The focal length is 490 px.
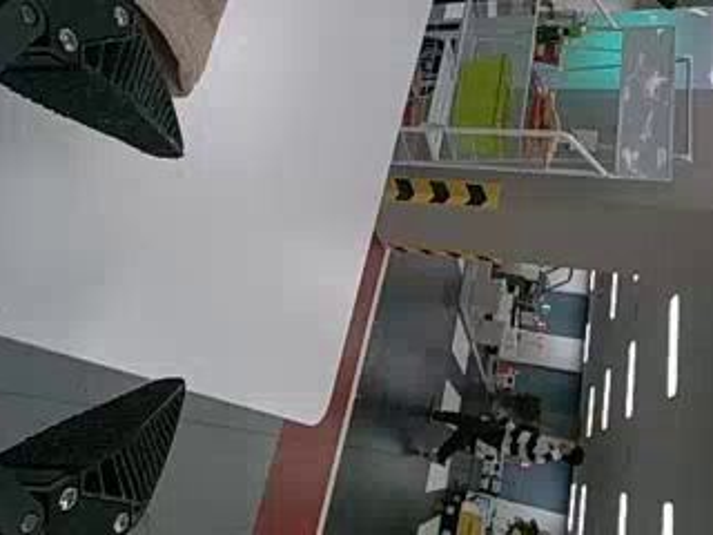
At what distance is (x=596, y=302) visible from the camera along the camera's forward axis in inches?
442.31

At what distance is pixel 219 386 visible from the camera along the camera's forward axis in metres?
0.403

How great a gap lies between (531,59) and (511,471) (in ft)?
44.815

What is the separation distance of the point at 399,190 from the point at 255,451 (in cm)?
148.7

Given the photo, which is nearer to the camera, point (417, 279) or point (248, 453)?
point (248, 453)

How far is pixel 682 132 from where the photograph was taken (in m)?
2.034

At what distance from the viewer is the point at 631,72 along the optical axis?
1897mm

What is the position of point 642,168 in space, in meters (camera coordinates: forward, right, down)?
(1.763, 1.069, -0.370)

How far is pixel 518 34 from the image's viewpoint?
2094mm

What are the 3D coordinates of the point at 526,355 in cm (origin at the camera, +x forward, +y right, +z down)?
(1218.0, 434.0, 224.2)

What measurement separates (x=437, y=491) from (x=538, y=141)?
20.857 ft

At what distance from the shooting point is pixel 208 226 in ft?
1.205

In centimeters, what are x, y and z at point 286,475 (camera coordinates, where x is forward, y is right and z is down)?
(253.3, -36.5, 108.8)

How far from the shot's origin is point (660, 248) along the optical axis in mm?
2449

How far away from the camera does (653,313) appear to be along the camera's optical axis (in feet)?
23.346

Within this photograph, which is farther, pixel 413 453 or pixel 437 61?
pixel 413 453

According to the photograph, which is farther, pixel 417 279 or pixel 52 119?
pixel 417 279

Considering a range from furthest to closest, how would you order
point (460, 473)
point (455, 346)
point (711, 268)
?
point (460, 473), point (455, 346), point (711, 268)

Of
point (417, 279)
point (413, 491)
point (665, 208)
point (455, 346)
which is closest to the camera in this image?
point (665, 208)

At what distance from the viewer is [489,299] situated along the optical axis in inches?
279.72

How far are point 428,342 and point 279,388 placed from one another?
15.684 feet

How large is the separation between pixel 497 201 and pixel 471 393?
6.981m

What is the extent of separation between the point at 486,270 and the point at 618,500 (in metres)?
4.535
